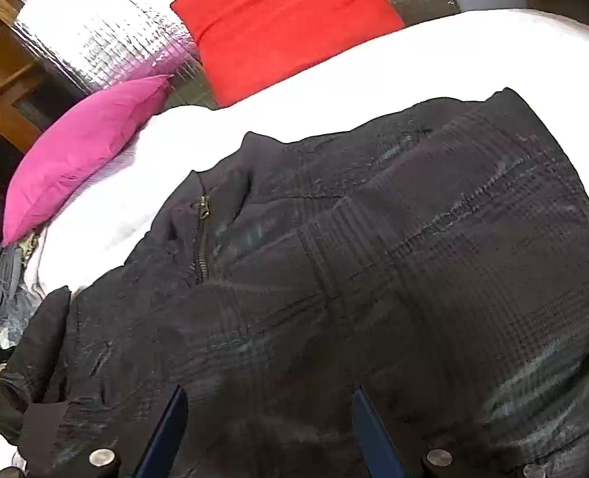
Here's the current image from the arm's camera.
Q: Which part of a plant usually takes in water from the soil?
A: The roots
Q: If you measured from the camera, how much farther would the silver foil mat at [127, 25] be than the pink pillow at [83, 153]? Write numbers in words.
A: twenty-three centimetres
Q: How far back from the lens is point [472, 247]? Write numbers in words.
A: thirteen centimetres
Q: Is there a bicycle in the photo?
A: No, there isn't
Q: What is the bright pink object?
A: A pillow or cushion
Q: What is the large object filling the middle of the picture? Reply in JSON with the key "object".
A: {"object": "dark jacket"}
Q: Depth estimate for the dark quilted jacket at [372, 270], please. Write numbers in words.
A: sixteen centimetres
